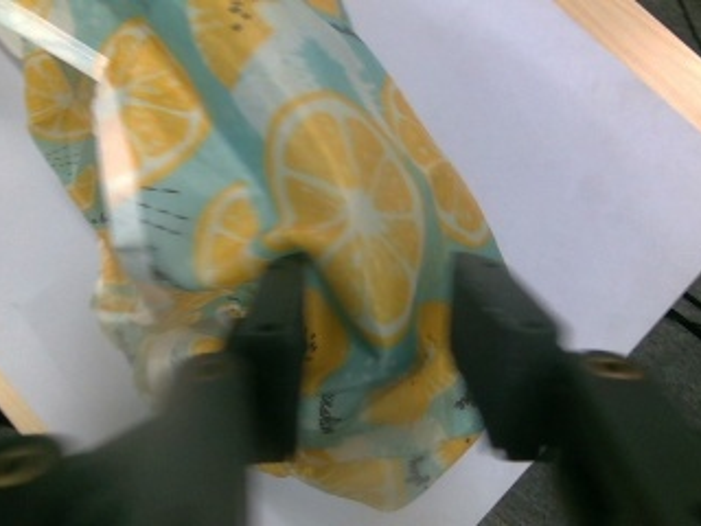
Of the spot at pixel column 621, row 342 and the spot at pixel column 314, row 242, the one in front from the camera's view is the spot at pixel column 314, row 242.
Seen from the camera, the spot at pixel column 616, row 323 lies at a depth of 13.8 inches.
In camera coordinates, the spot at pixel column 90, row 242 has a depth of 13.3 inches.
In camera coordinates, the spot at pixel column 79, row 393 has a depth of 12.7 inches.
